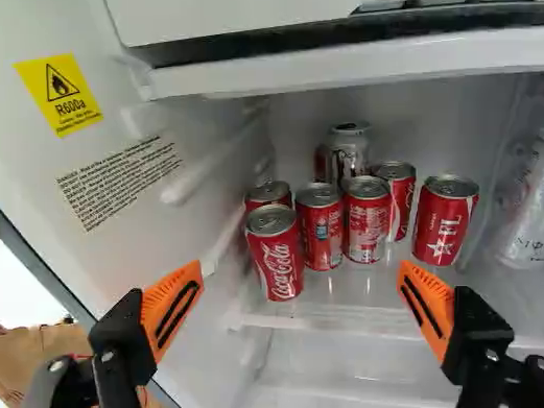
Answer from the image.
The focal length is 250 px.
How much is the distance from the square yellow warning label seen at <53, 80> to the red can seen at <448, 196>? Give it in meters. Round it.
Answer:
Roughly 0.32 m.
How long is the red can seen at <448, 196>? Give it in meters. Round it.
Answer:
Roughly 0.11 m.
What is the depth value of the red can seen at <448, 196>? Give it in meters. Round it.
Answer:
Roughly 0.26 m.
